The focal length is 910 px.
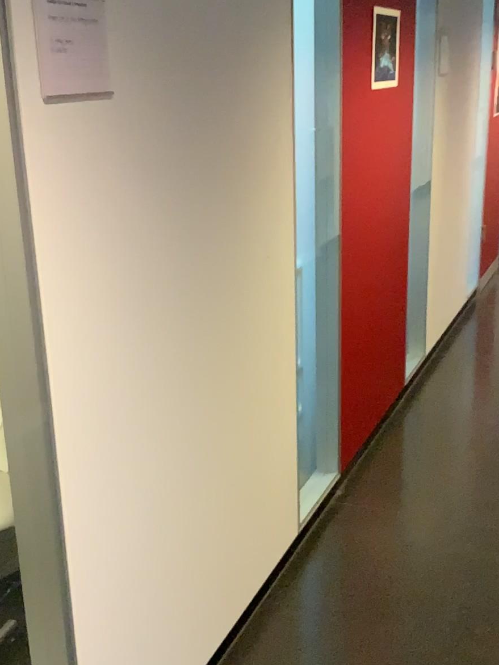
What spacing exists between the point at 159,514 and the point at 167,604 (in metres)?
0.23

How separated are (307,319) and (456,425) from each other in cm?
124

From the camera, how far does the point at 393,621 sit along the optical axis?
259cm

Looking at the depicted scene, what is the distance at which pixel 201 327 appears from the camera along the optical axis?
2.15 meters

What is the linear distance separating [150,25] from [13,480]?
915mm

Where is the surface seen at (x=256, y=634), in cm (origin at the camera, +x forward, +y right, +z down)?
(258, 2, 86)

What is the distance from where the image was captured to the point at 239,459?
2.47m

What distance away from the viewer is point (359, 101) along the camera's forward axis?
3293mm

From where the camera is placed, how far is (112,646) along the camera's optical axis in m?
1.89

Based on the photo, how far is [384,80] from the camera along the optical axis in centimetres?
352

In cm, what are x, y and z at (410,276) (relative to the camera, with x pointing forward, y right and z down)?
(419, 75, -26)

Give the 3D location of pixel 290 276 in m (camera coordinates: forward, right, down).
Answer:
(2.94, 0.13, -0.18)

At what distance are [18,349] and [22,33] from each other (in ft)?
1.69

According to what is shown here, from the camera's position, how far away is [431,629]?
2.54 meters

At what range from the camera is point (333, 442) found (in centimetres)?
338

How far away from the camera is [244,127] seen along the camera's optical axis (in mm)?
2307

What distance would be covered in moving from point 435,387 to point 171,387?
8.77ft

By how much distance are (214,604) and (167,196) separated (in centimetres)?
110
